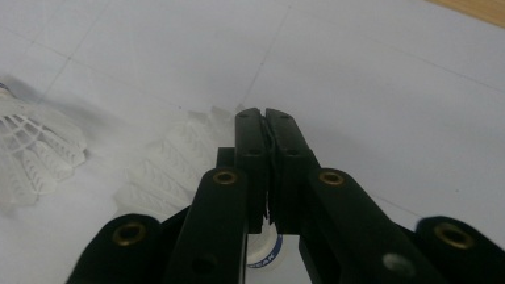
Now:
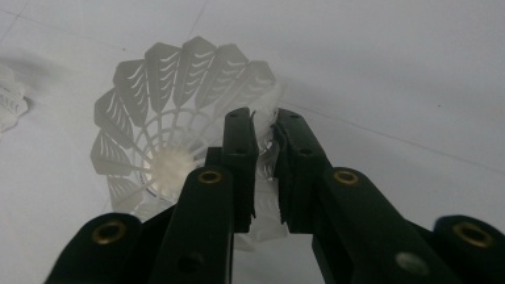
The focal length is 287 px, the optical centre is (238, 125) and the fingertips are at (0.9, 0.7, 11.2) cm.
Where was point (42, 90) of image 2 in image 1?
[98, 140]
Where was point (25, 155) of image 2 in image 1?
[83, 207]
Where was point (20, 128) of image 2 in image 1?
[76, 178]
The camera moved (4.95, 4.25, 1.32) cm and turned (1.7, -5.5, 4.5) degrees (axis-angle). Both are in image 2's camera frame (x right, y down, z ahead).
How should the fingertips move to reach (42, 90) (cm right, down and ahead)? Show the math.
Same point in image 1: (98, 140)
Lens distortion: small
Without the rotation = (98, 140) rotated by (-1.7, 5.5, -4.5) degrees = (132, 157)
Parallax in x = 132 − 42 = 90 px
Pixels from centre = 132 − 238 = -106 px
Depth = (focal length × move right − pixels from centre × move ahead) ÷ parallax = (287 × 4.95 − (-106) × 1.32) ÷ 90 = (1420.65 − (-139.92)) ÷ 90 = 1560.57 ÷ 90 = 17.3 cm
Right of the camera ≈ -12.0 cm
Down from the camera ≈ -2.2 cm
Offset = (right, down, depth) − fingertips = (-12.0, -2.2, 17.3) − (0.9, 0.7, 11.2) = (-12.9, -2.9, 6.1) cm
If I closed now, would that point be between the fingertips? no
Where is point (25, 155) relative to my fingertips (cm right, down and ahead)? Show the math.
Same point in image 1: (83, 207)
Lens distortion: small
Without the rotation = (83, 207) rotated by (-1.7, 5.5, -4.5) degrees = (123, 223)
Parallax in x = 123 − 25 = 98 px
Pixels from centre = 123 − 238 = -115 px
Depth = (focal length × move right − pixels from centre × move ahead) ÷ parallax = (287 × 4.95 − (-115) × 1.32) ÷ 98 = (1420.65 − (-151.8)) ÷ 98 = 1572.45 ÷ 98 = 16.0 cm
Right of the camera = (x − centre x) × depth ÷ focal length = (25 − 238) × 16.0 ÷ 287 = -11.9 cm
Down from the camera = (y − centre y) × depth ÷ focal length = (155 − 125) × 16.0 ÷ 287 = 1.7 cm
Offset = (right, down, depth) − fingertips = (-11.9, 1.7, 16.0) − (0.9, 0.7, 11.2) = (-12.8, 1.0, 4.8) cm
If I closed now, would that point be between the fingertips? no
